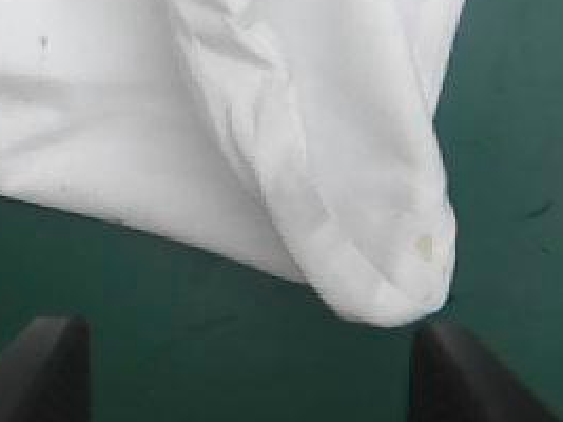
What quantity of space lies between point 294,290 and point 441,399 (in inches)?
6.39

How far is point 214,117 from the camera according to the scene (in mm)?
260

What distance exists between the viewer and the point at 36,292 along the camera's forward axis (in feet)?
0.900

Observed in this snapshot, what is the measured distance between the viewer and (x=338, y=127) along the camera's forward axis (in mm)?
257

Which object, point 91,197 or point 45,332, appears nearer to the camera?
point 45,332

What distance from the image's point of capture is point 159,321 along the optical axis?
10.75 inches

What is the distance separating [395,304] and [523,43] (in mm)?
71

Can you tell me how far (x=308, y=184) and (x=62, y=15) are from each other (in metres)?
0.076

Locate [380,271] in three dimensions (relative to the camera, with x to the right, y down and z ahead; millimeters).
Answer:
(24, 15, 260)

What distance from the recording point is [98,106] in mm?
263

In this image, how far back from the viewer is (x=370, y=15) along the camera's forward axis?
0.824 ft

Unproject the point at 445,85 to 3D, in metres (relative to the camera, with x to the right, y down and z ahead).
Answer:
(0.040, -0.031, 0.256)

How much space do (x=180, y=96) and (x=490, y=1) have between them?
0.262 feet

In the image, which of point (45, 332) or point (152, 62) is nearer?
point (45, 332)

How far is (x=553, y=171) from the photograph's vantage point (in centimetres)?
25.8

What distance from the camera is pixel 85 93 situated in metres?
0.262

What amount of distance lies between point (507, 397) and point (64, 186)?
0.603ft

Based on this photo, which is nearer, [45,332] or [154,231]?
[45,332]

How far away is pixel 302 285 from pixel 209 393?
0.124 feet

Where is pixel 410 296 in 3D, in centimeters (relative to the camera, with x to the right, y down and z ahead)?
(3.1, 2.1, 25.9)

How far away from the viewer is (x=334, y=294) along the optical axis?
0.263 meters
